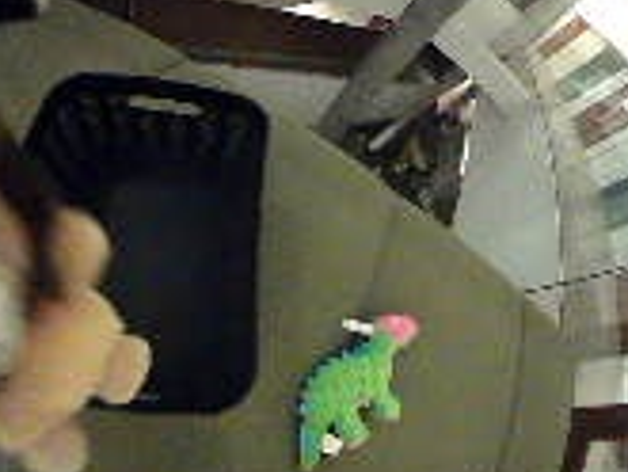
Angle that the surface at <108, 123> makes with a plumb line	11 degrees
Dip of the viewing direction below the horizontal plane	58 degrees
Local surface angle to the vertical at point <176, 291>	87 degrees
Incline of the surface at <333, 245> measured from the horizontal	0 degrees
